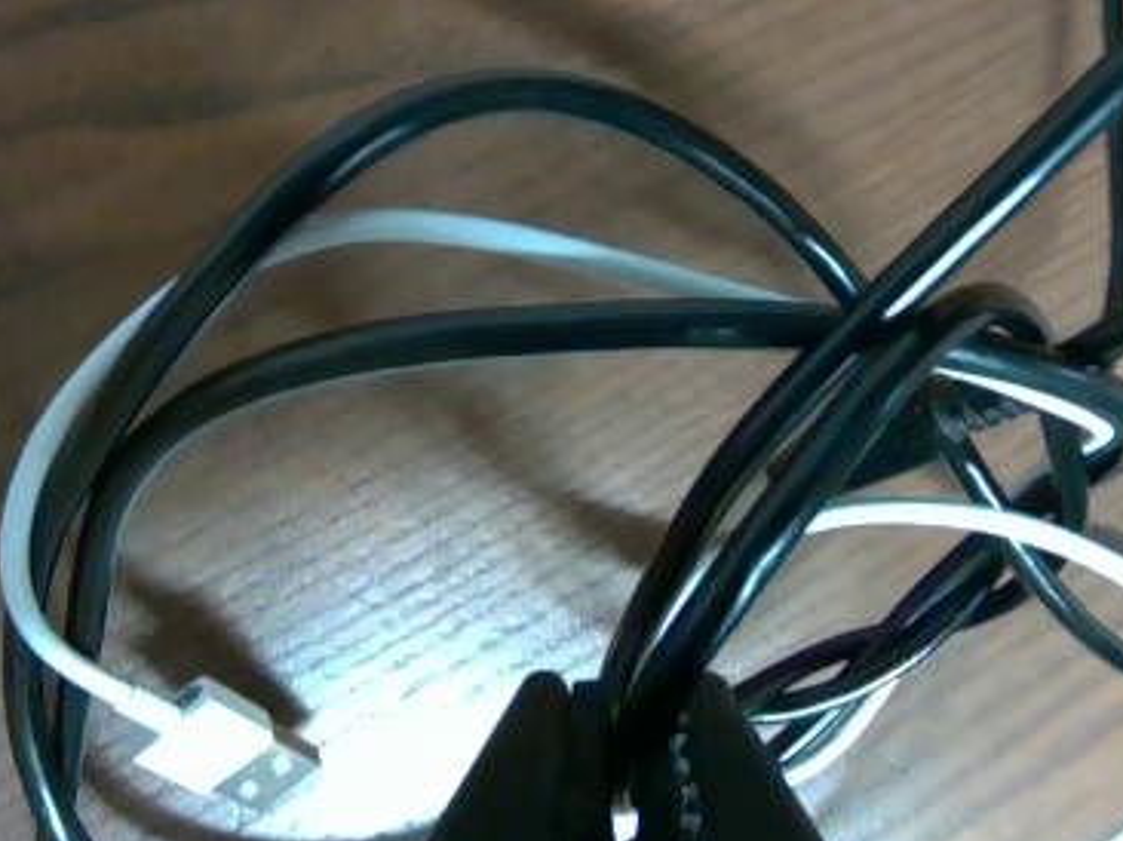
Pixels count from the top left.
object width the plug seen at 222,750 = 0.6 inches
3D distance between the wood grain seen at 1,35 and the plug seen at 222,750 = 4.4 inches
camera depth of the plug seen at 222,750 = 5.9 inches
